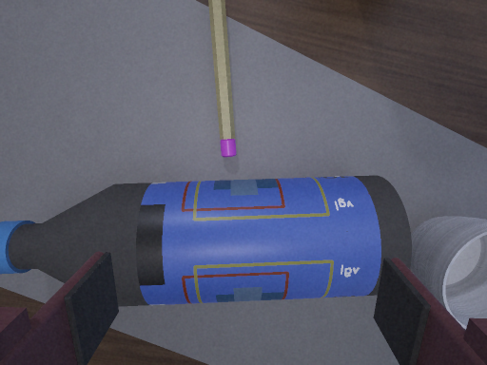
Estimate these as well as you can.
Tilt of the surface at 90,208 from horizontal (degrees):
58°
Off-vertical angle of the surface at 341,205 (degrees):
45°
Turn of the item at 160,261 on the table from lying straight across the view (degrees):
2°
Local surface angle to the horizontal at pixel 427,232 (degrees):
77°
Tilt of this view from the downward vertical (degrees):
10°
